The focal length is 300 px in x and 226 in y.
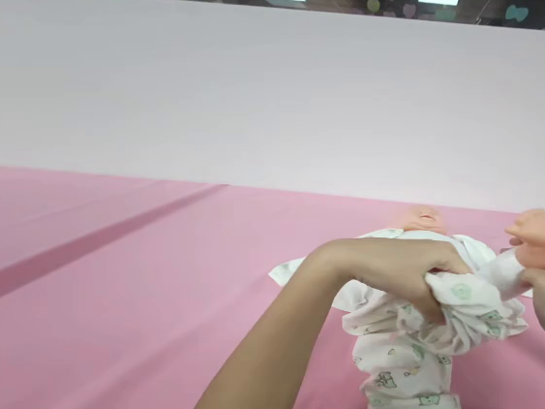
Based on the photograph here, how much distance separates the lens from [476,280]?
17.0 centimetres

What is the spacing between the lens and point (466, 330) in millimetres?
174

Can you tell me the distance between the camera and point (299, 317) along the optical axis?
0.635 feet

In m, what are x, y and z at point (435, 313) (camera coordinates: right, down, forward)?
(0.112, 0.103, 0.188)

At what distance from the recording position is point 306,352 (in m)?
0.20

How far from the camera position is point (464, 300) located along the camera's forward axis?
0.16 m

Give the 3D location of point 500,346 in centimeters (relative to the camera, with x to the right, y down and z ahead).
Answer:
(25.8, 21.7, 26.2)

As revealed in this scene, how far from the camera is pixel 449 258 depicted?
189mm

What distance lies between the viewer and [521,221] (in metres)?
0.18

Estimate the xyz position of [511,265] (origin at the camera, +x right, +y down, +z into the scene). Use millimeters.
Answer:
(201, 63, 209)

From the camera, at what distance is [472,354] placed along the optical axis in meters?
0.26

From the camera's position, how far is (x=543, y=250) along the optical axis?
179mm
